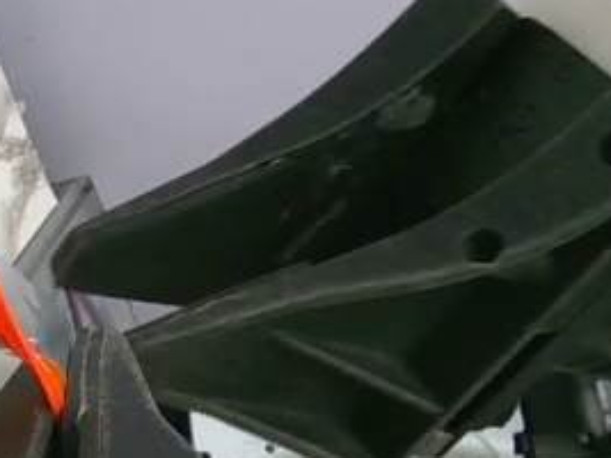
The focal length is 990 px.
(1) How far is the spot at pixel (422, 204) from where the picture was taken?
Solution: 24.5 cm
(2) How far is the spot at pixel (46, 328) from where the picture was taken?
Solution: 70.4 cm
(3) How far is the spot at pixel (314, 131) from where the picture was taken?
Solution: 23.1 cm
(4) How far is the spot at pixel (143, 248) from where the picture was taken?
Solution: 22.0 cm
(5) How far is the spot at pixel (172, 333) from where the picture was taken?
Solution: 19.8 cm
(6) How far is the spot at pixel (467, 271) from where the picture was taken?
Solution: 20.6 cm
